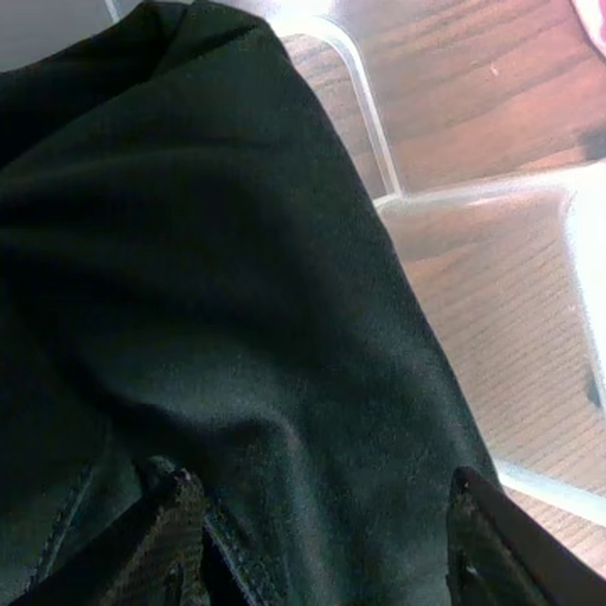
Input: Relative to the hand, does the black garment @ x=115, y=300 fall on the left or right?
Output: left
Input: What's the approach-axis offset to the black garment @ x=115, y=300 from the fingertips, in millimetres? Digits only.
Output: 48
